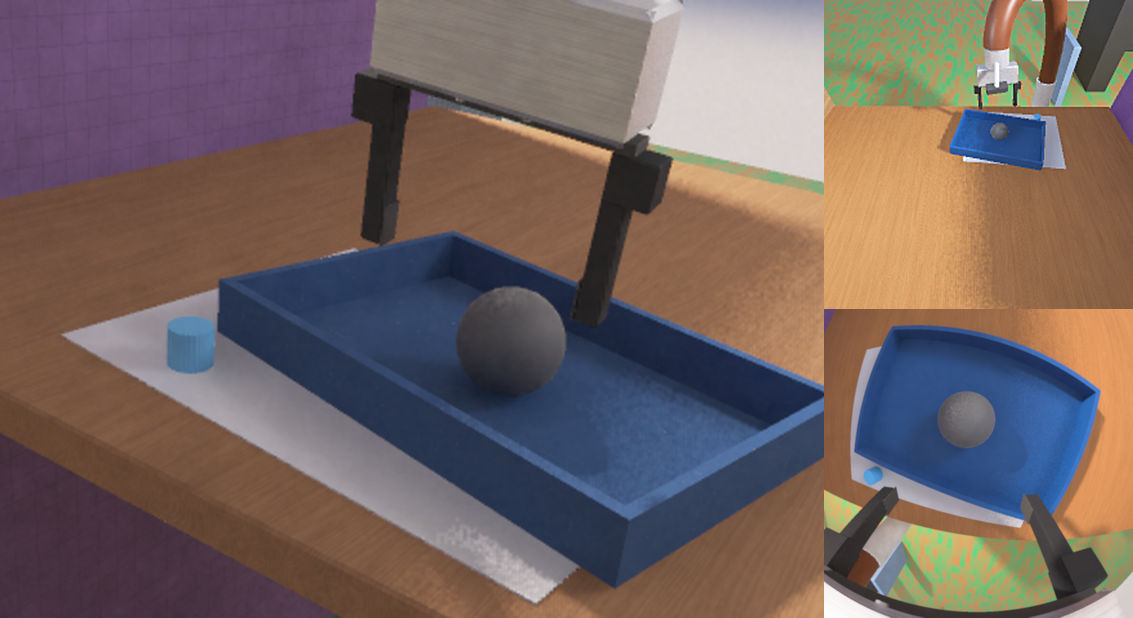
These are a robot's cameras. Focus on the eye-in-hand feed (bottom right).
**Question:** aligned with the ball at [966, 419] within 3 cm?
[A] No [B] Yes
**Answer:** A

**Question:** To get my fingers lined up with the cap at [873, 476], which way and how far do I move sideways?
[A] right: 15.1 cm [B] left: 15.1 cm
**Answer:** B

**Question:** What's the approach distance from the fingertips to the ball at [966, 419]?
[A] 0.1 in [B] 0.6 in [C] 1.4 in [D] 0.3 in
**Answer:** C

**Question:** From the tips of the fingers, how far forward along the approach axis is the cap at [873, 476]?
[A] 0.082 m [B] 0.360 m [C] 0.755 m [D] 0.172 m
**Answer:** A

